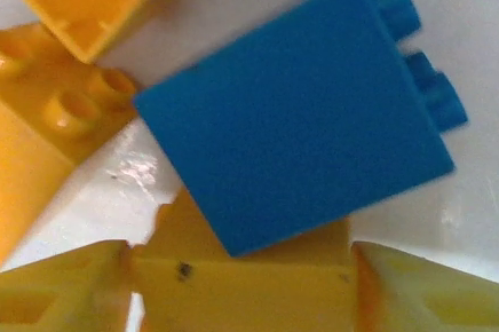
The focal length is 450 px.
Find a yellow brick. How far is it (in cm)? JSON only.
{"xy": [2, 113], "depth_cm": 7.6}
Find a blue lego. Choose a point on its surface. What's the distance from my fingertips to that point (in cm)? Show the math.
Where the fingertips would meet: at (240, 264), depth ≈ 9.4 cm
Blue lego: at (306, 123), depth ≈ 6.5 cm
Forward = object depth − fingertip depth = 6.5 − 9.4 = -2.9 cm
Right of the fingertips ≈ 0.9 cm
Down from the fingertips ≈ -3.1 cm
Total distance = √(forward² + right² + down²) = √((-2.9)² + 0.9² + (-3.1)²) = 4.3 cm
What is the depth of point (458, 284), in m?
0.07
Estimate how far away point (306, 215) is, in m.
0.07
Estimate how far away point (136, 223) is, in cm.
11.6
